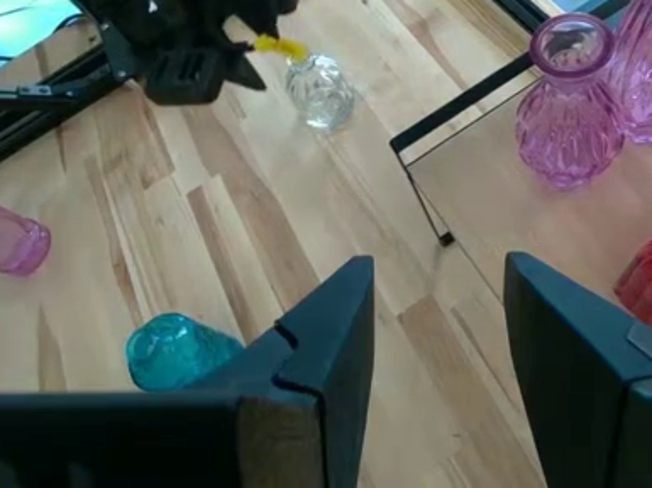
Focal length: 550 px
**Sorting detections by x descending, would the round ribbed pink vase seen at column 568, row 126 come before or after an object sitting exactly at the image centre?**
before

**To push the round ribbed pink vase off the nearer of the photo's left and right edges, which side of it do I poke, left or right?**
left

